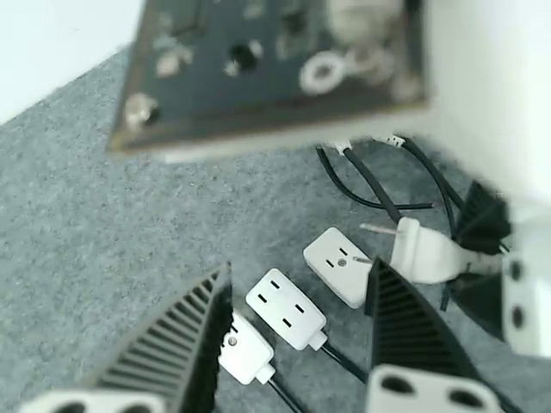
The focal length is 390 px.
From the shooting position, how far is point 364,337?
25.0 cm

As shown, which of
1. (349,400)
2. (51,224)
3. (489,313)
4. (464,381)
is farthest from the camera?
(51,224)

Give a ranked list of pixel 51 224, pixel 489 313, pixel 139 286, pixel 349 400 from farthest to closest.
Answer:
pixel 51 224 → pixel 139 286 → pixel 349 400 → pixel 489 313

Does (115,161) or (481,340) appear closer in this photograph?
(481,340)

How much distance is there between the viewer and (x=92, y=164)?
0.344m

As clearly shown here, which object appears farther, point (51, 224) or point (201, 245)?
point (51, 224)

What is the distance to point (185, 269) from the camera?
28.9 cm

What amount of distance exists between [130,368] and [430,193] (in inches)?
9.85

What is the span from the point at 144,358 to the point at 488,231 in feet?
0.390

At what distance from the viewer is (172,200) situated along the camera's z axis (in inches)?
12.43

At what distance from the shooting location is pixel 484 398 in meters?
0.071

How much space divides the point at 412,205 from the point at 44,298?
285 millimetres

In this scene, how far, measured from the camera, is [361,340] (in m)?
0.250

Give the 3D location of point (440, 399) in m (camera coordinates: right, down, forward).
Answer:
(0.031, 0.036, 0.072)

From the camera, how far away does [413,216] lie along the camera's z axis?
0.277 meters

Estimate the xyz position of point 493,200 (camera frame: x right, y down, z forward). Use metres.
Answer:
(0.074, -0.002, 0.131)

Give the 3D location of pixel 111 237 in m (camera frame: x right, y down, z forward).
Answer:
(-0.130, 0.024, 0.311)

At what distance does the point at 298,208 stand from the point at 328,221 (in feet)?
0.082

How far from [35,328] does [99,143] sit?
162mm

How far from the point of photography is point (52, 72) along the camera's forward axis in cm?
37.4

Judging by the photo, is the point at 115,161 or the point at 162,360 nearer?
the point at 162,360

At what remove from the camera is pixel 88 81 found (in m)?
0.387

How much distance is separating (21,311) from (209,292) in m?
0.263
